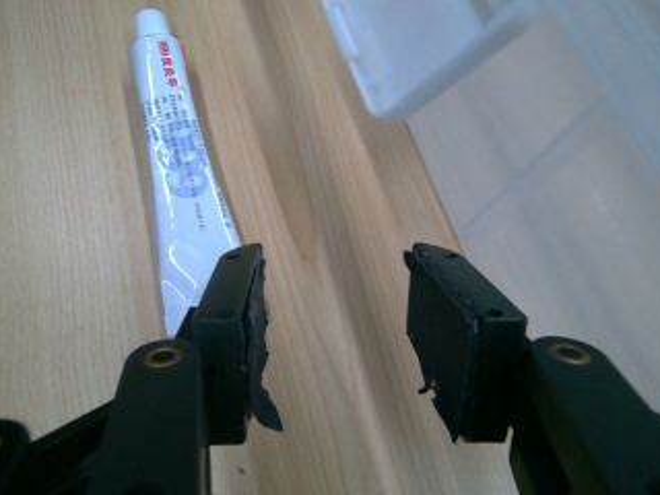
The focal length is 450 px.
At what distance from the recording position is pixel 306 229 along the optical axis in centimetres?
17.6

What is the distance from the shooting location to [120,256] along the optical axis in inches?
6.32

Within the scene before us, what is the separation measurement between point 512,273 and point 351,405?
0.274 feet

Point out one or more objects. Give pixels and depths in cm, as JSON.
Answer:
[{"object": "tube", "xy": [178, 176], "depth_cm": 15.8}]

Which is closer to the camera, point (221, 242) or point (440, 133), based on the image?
point (221, 242)

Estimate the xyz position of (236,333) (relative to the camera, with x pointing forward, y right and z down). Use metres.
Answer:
(0.070, -0.015, 0.014)

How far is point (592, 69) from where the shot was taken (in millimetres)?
227

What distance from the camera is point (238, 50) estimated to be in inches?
7.98

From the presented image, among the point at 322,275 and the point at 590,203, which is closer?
the point at 322,275

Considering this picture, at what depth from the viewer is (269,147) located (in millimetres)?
187

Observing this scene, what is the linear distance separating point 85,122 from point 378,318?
0.142 metres

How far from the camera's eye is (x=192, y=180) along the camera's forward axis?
159 mm

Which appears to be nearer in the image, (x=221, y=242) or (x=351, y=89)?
(x=221, y=242)

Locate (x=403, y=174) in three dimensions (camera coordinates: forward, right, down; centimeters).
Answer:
(19.2, 3.1, -3.1)

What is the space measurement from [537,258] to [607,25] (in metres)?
0.143

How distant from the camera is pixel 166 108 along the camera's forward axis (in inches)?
6.47

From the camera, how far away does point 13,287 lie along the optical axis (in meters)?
0.151

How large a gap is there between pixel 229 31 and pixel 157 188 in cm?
9.4
